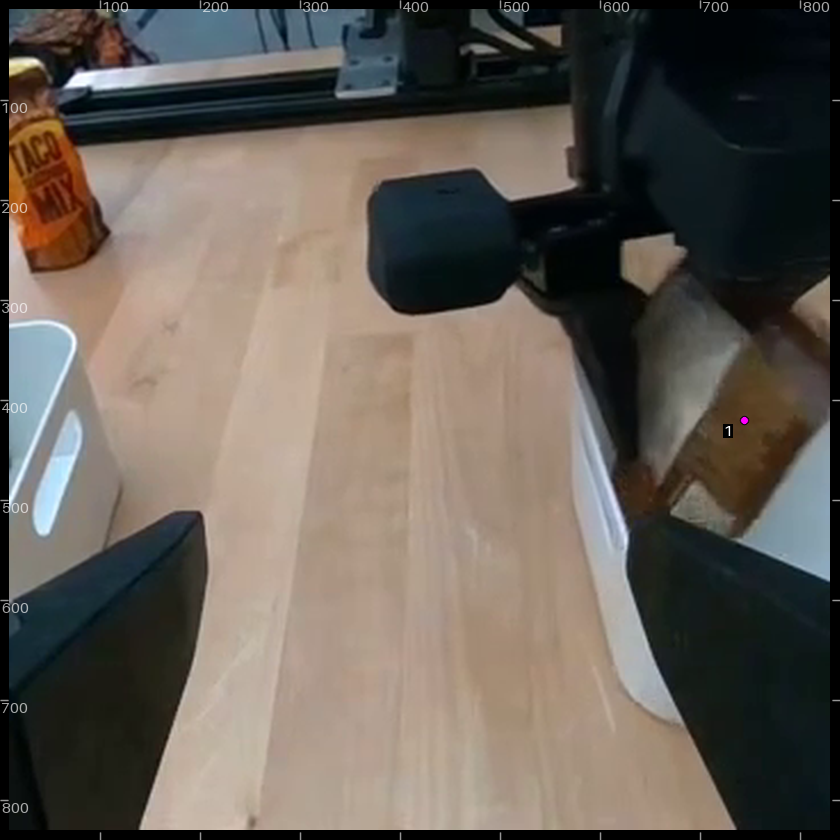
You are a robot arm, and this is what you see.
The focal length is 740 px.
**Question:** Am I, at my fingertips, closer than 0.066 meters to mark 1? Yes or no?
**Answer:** No

